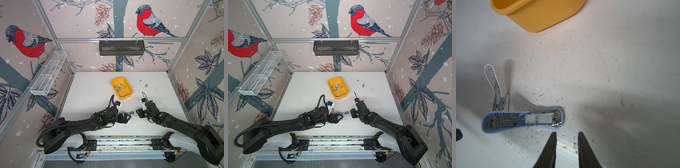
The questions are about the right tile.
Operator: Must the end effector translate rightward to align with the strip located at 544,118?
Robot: No.
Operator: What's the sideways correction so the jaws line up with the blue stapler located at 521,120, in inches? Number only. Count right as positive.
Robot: -2.7
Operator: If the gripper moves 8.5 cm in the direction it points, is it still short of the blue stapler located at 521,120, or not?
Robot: No.
